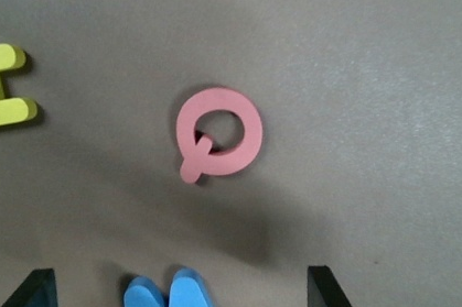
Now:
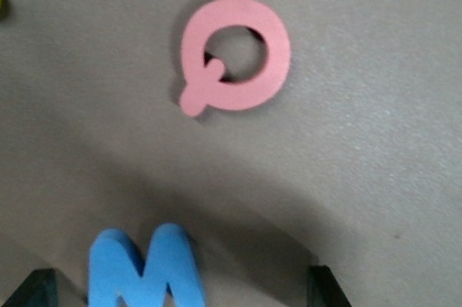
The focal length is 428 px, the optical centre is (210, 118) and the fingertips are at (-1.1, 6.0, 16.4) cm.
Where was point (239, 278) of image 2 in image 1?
out of view
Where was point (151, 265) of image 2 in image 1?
[173, 304]
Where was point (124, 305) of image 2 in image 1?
out of view
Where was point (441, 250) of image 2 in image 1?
[418, 270]
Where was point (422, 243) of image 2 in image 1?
[400, 265]
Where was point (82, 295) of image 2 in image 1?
out of view
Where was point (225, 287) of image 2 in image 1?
out of view
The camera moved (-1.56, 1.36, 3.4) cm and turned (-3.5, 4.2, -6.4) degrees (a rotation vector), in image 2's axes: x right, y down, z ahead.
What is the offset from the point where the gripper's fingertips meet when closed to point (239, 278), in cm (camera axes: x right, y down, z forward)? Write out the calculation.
Same point in image 1: out of view, so can't triangulate
Estimated depth ≈ 14.5 cm
Right of the camera = (x − centre x) × depth ÷ focal length = (239 − 210) × 14.5 ÷ 428 = 1.0 cm
Down from the camera = (y − centre y) × depth ÷ focal length = (278 − 118) × 14.5 ÷ 428 = 5.4 cm
From the fingertips = (right, down, depth) − fingertips = (1.0, 5.4, 14.5) − (-1.1, 6.0, 16.4) = (2.1, -0.6, -1.9) cm
Between the fingers? maybe
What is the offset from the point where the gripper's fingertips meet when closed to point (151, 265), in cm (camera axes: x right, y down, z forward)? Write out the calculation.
Same point in image 1: (173, 304)
Lens distortion: small
Corrected for the turn = (173, 304) rotated by (3.5, -4.2, 6.4) degrees = (124, 269)
Parallax in x = 124 − 151 = -27 px
Pixels from centre = 124 − 210 = -86 px
Depth = (focal length × move right − pixels from centre × move ahead) ÷ parallax = (428 × (-1.56) − (-86) × 3.4) ÷ (-27) = (-667.68 − (-292.4)) ÷ (-27) = -375.28 ÷ (-27) = 13.9 cm
Right of the camera = (x − centre x) × depth ÷ focal length = (151 − 210) × 13.9 ÷ 428 = -1.9 cm
Down from the camera = (y − centre y) × depth ÷ focal length = (265 − 118) × 13.9 ÷ 428 = 4.8 cm
From the fingertips = (right, down, depth) − fingertips = (-1.9, 4.8, 13.9) − (-1.1, 6.0, 16.4) = (-0.8, -1.2, -2.5) cm
Between the fingers? maybe
